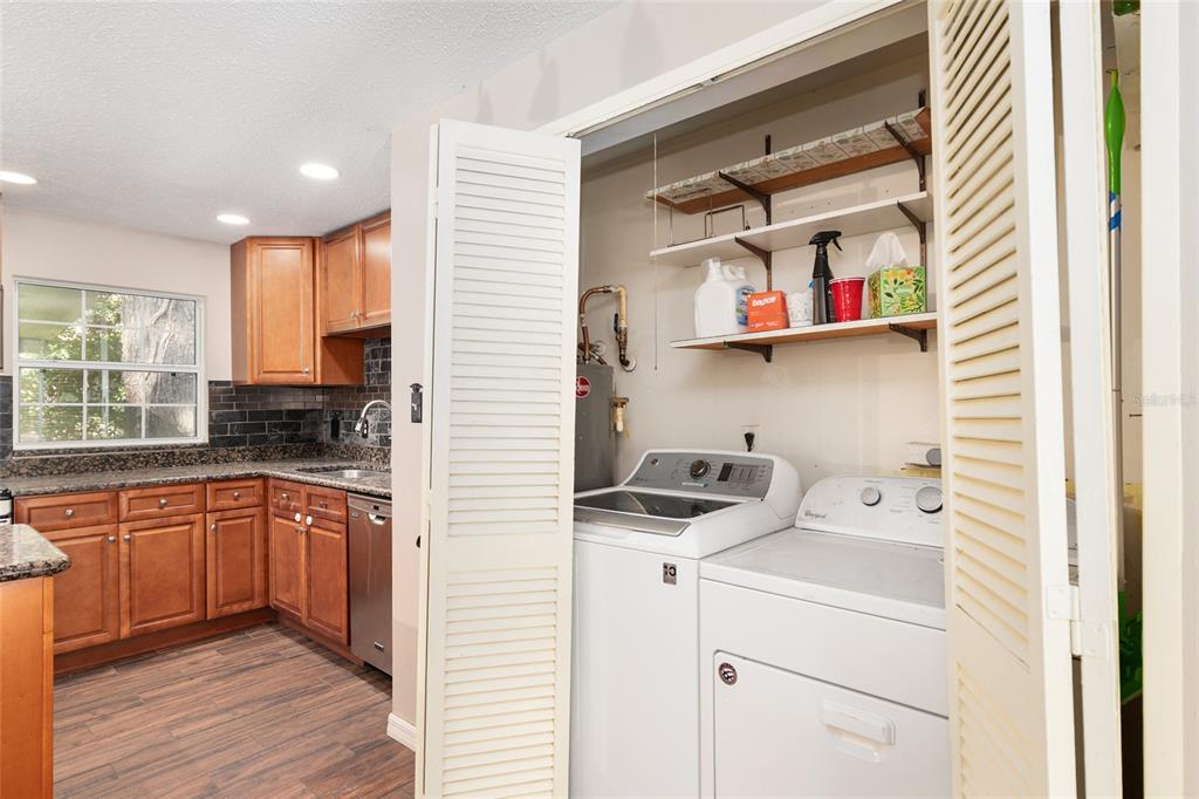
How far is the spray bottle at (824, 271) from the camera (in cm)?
171.9
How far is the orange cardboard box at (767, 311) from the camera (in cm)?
184.1
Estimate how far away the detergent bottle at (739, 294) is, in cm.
197.3
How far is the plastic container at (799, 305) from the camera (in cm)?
179.3
